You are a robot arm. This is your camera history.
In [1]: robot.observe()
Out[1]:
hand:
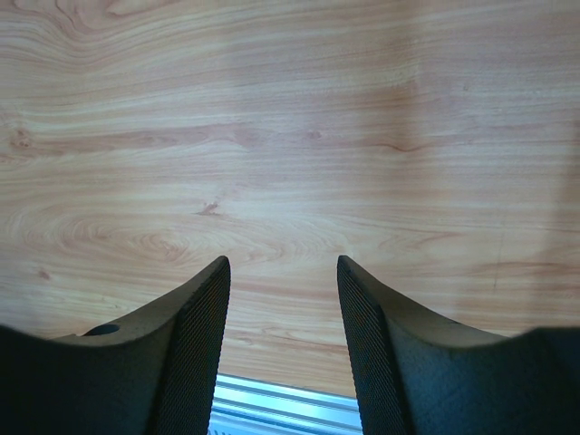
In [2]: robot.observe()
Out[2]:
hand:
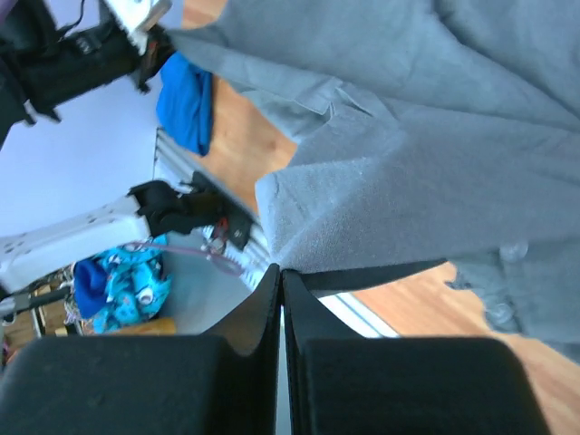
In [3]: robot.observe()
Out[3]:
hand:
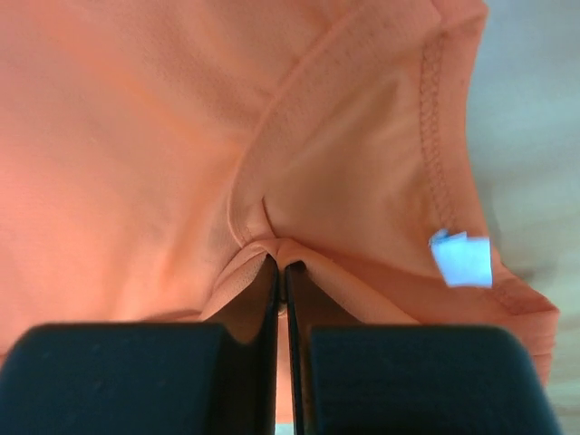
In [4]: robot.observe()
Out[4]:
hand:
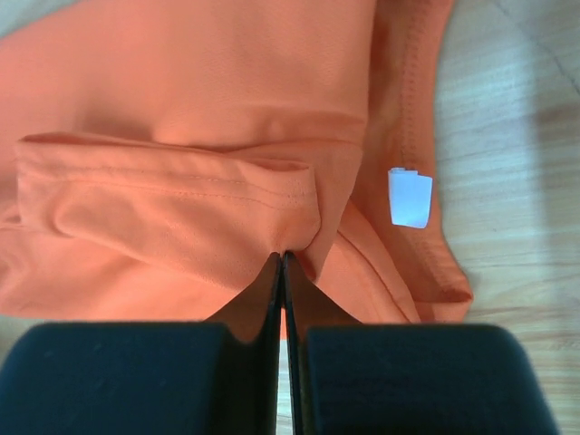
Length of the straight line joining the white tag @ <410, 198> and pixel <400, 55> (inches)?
2.3 inches
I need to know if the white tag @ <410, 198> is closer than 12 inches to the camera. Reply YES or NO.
YES
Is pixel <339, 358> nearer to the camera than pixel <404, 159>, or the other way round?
pixel <339, 358>
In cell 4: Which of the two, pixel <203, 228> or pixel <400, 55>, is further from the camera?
pixel <203, 228>
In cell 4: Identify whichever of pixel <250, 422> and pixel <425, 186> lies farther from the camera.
pixel <425, 186>
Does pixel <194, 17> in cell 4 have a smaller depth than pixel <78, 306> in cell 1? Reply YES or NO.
YES
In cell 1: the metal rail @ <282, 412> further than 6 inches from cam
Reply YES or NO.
YES
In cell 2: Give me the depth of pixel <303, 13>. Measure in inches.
16.1 inches
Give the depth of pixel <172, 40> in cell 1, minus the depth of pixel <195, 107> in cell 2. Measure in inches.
-14.8 inches
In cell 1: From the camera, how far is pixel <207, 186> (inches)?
11.1 inches
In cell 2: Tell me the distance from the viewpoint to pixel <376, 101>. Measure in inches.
12.0 inches
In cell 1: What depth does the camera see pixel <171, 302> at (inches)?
3.7 inches
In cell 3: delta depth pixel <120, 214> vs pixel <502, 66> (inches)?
1.8 inches
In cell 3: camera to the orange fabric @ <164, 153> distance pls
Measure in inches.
4.8 inches
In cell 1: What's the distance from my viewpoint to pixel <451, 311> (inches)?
10.4 inches
